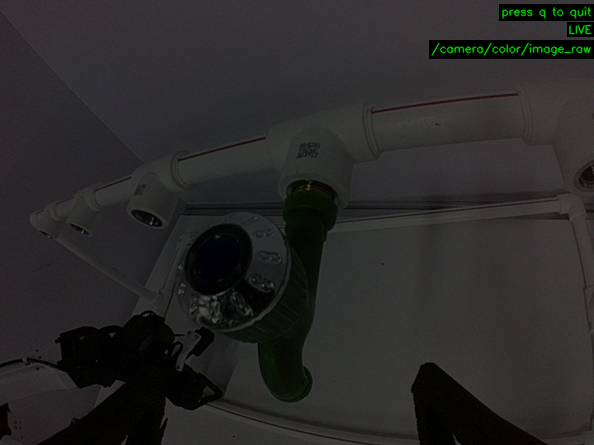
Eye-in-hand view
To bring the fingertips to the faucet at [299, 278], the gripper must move 0.1 centimeters to the right, 2.0 centimeters up and 3.1 centimeters forward.
